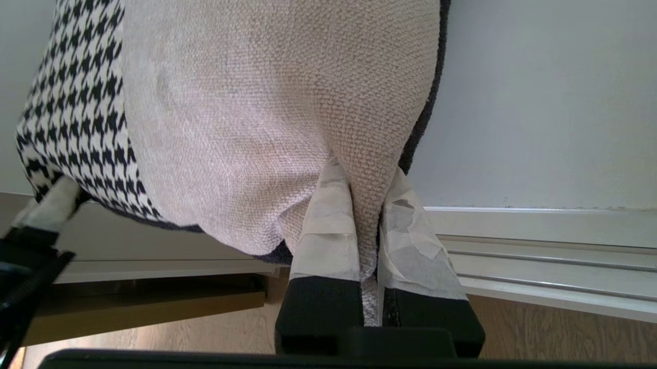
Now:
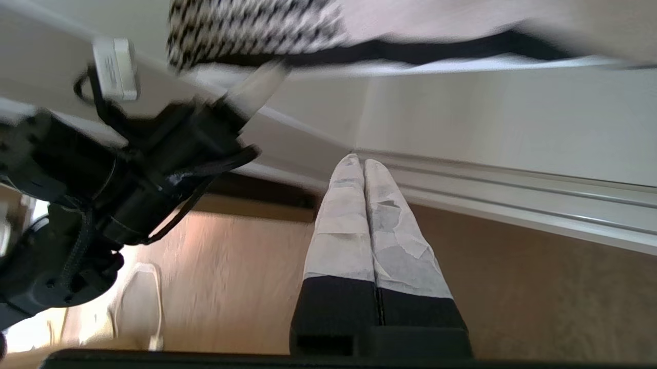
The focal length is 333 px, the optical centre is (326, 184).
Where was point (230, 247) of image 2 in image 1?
[185, 340]
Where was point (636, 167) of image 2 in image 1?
[547, 224]
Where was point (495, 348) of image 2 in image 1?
out of view
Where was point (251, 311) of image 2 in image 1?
out of view
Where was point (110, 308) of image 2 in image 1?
out of view
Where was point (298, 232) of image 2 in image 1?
[252, 316]
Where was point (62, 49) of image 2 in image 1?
out of view
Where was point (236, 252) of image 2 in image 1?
[193, 345]
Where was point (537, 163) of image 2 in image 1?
[462, 228]
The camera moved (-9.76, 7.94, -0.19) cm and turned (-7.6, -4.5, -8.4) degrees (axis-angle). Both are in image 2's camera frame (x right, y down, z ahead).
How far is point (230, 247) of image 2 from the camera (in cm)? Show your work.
In image 1: (185, 340)
Lens distortion: small
Without the rotation = (185, 340) rotated by (7.6, 4.5, 8.4) degrees = (204, 267)
Parallax in x = 204 - 230 = -26 px
Pixels from centre = 204 - 326 = -122 px
Depth = (focal length * move right - pixels from centre * move ahead) / parallax = (333 * (-9.76) - (-122) * (-0.19)) / (-26) = (-3250.08 - 23.18) / (-26) = -3273.26 / (-26) = 125.9 cm
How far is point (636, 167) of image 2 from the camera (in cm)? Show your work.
In image 1: (547, 224)
Lens distortion: too large to triangulate
Depth by eye: about 52.4 cm
